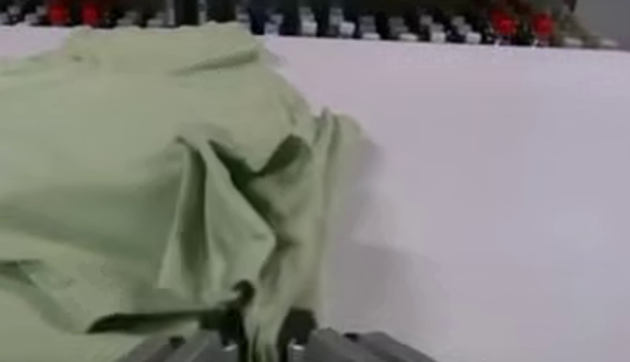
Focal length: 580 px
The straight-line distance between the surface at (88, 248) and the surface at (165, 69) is 0.235 m.
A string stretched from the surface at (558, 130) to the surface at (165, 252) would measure 0.292 m.
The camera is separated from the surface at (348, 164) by 0.356 m.
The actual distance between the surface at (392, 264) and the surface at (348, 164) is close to 0.093 m.
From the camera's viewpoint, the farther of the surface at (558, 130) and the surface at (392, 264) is the surface at (558, 130).
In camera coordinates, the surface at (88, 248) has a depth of 0.255 m.
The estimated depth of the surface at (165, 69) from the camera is 0.457 m.
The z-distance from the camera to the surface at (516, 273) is 0.283 m.
